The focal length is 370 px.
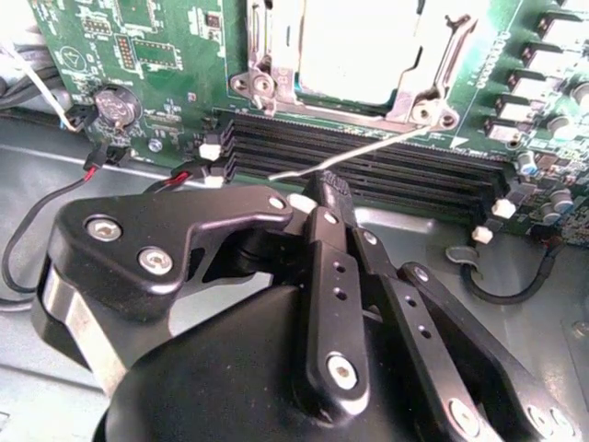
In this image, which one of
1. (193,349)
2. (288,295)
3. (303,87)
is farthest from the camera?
(303,87)

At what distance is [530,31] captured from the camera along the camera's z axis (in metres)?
0.128

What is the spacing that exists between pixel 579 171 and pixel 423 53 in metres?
0.097

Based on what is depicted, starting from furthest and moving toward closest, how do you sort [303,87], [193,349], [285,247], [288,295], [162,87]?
[162,87] → [303,87] → [285,247] → [288,295] → [193,349]

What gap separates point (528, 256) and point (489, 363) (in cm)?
13.4

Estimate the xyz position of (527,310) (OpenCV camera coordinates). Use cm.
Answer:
(11.4, 4.5, 17.6)

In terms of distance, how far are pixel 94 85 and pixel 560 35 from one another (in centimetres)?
20.2

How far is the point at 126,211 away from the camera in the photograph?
8.1 centimetres

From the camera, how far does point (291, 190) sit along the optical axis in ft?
0.688

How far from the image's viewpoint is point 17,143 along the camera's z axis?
0.225 m

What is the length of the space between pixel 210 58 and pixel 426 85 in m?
0.093

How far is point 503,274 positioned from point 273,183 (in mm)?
133

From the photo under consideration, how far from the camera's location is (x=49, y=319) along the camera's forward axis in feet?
0.251

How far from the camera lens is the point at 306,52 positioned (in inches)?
5.59

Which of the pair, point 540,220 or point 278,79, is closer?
point 278,79

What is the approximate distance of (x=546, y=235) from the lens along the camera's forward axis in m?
0.195

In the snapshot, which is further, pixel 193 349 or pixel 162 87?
pixel 162 87

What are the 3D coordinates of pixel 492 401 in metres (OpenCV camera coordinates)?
(0.046, 0.042, 0.084)

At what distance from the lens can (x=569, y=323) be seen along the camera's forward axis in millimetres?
171

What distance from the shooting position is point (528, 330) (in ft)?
0.558

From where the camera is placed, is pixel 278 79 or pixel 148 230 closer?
pixel 148 230

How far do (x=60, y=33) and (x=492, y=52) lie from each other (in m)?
0.187

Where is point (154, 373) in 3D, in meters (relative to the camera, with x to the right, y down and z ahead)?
(-0.022, 0.024, 0.057)
